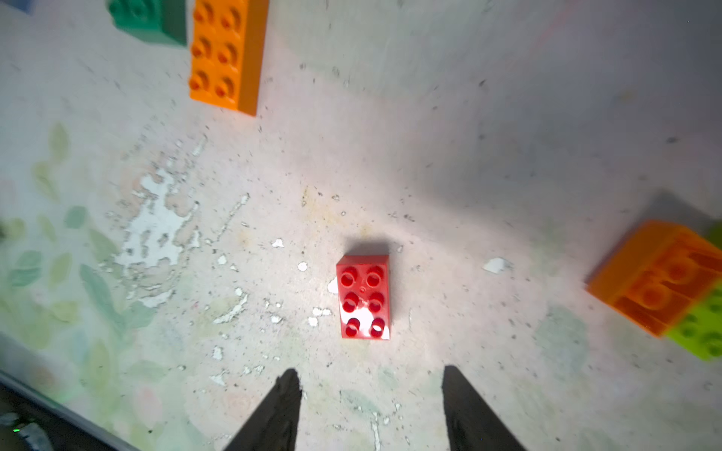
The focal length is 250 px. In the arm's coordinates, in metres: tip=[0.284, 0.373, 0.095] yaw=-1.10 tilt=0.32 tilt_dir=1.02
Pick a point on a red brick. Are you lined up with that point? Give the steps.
Red brick: pixel (363, 297)
Where the gripper would land: (382, 303)
Offset right in the picture ~ -0.011 m
Offset up in the picture ~ 0.002 m
Picture right, in the arm's axes = (cos(yaw), sin(yaw)) = (cos(-1.10), sin(-1.10)) = (0.454, -0.891)
Picture up, in the arm's axes = (-sin(yaw), cos(yaw)) = (0.891, 0.454)
Move = offset right * picture right + offset up * picture up = -0.011 * (0.454, -0.891) + 0.002 * (0.891, 0.454) = (-0.003, 0.011) m
Goal = tip + move = (0.284, 0.373) + (-0.003, 0.011) = (0.281, 0.384) m
Length of the move = sqrt((-0.003)**2 + 0.011**2) = 0.011 m
Lined up (within 0.02 m)? 0.011 < 0.02, so yes
